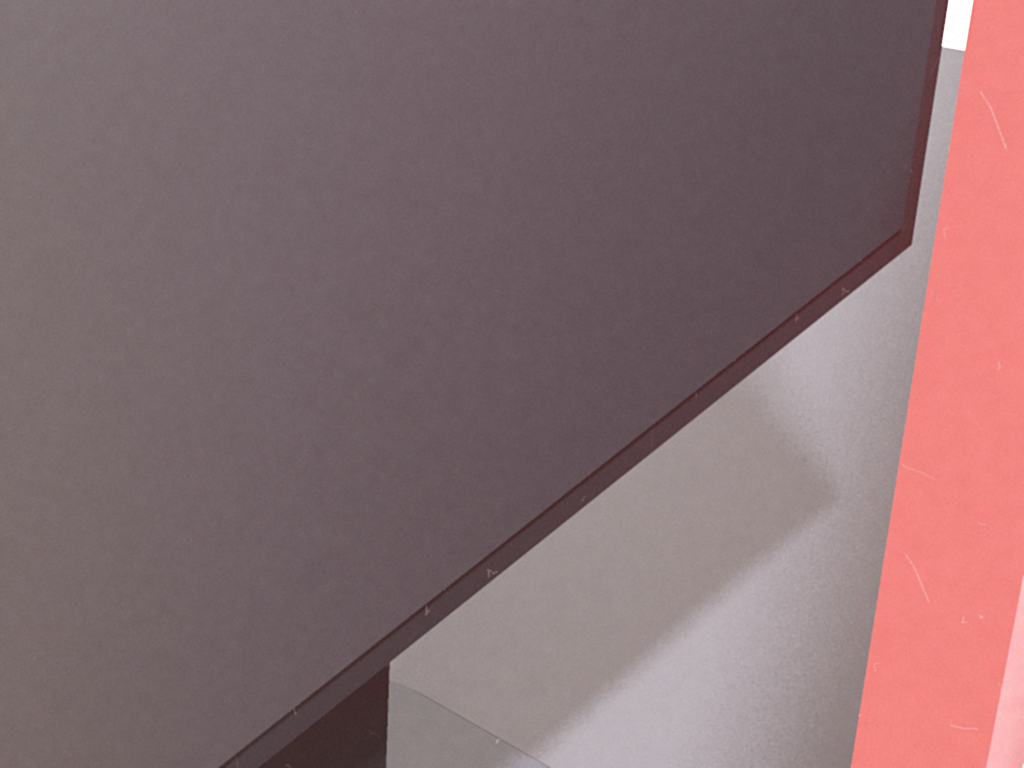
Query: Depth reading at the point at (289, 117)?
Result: 63.9 centimetres
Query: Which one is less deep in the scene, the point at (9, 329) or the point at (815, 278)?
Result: the point at (9, 329)
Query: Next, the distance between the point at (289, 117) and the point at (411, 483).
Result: 13.2 centimetres
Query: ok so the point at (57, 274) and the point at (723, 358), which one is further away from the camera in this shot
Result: the point at (723, 358)
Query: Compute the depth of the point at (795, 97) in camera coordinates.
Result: 82.6 centimetres
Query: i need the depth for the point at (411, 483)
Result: 74.3 centimetres
